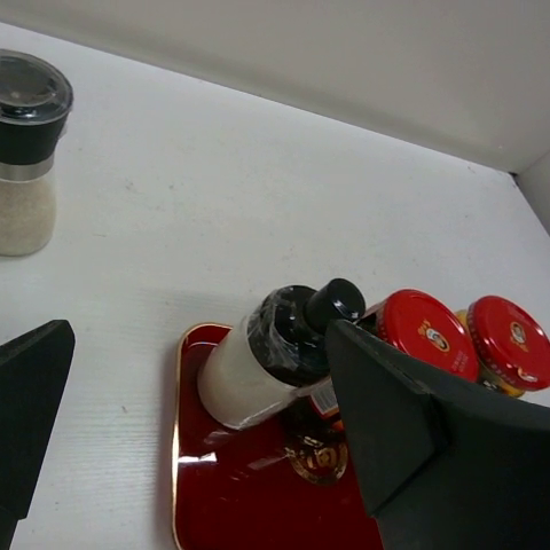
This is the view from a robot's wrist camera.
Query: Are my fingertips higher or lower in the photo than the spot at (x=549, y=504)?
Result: In the photo, the fingertips appear higher than the spot at (x=549, y=504).
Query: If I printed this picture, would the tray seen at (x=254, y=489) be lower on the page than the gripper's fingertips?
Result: Yes.
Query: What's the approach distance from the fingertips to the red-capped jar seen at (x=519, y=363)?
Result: 2.0 in more.
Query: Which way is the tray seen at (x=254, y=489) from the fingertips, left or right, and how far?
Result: Best guess: 1.4 in to the right.
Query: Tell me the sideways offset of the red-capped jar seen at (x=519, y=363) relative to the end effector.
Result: 7.6 in to the right to line up with the red-capped jar seen at (x=519, y=363).
